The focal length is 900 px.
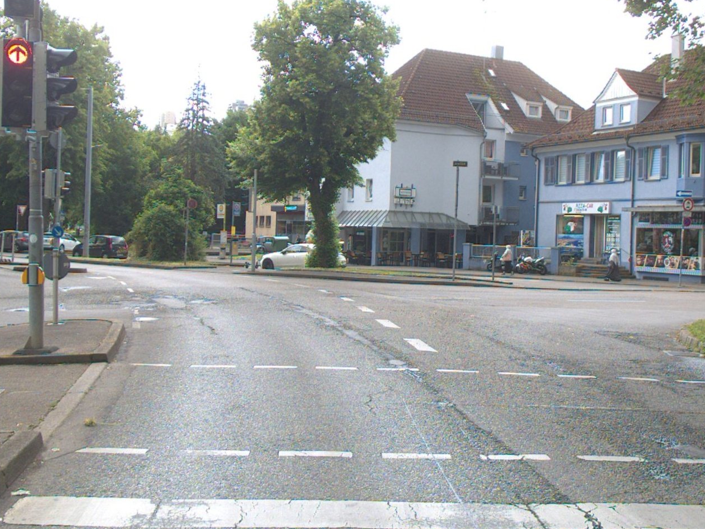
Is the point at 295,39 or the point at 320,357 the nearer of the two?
the point at 320,357

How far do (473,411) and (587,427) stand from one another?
102 centimetres

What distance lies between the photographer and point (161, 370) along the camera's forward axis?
9900 millimetres

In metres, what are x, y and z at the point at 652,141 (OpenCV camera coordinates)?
(15.52, -6.06, 45.87)

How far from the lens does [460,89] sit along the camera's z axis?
61.0 m

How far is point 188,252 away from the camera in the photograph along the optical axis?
44.6 meters

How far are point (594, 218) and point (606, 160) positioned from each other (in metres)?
3.24

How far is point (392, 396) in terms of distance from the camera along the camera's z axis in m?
8.57

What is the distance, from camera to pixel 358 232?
67.3 m

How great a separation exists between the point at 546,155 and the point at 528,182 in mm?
7223

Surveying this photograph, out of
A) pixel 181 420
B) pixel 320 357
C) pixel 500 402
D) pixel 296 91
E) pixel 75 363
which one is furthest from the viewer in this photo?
pixel 296 91

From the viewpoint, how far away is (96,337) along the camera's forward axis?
12.0 metres

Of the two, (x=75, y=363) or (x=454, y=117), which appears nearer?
(x=75, y=363)

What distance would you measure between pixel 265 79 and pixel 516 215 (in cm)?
2783

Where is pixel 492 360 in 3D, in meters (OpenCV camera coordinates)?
(1.78, 1.16, 11.46)

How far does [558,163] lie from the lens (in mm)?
53003

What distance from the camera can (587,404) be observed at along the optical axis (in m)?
8.44

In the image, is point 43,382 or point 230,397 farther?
point 43,382

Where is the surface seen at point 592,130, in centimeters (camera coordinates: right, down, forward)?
(1374, -728, 5092)

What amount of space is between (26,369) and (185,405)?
275 cm

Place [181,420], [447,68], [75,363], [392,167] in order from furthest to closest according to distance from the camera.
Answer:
[447,68]
[392,167]
[75,363]
[181,420]

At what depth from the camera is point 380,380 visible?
31.0 feet

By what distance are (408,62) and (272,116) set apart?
3015 centimetres
